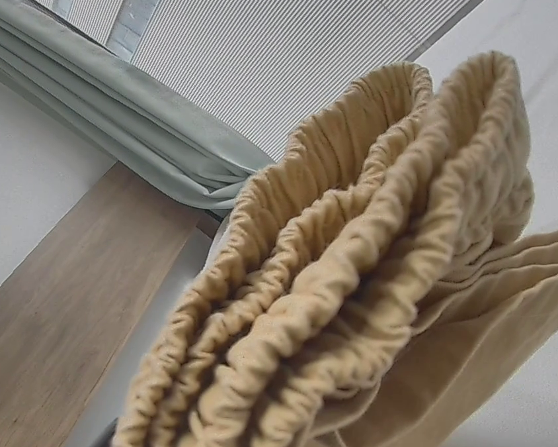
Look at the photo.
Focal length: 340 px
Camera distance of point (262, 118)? 116.6 centimetres, roughly.
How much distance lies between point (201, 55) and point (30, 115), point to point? Estimated: 70.4 centimetres.
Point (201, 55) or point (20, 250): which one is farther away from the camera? Point (201, 55) is the farther one.
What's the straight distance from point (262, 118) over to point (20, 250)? Estimated: 90.6 centimetres.
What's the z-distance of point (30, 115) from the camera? Roughly 104.8 centimetres from the viewpoint.
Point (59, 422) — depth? 66.2 centimetres.
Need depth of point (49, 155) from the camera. Somewhere near 103.3 centimetres.
